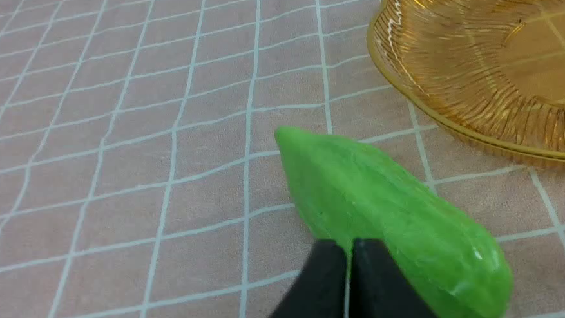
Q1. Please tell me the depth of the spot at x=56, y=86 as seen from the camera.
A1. roughly 44.1 centimetres

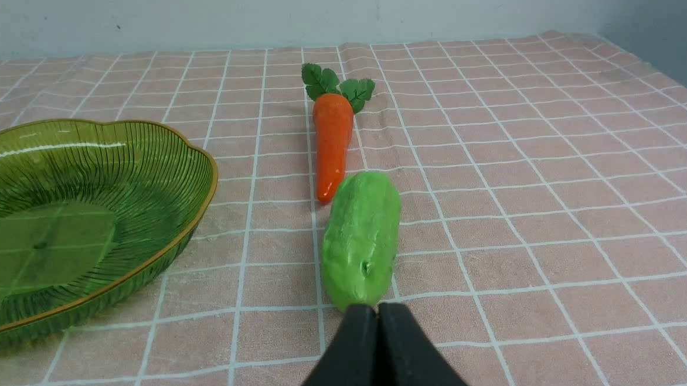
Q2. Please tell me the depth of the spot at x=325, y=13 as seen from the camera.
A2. roughly 72.3 centimetres

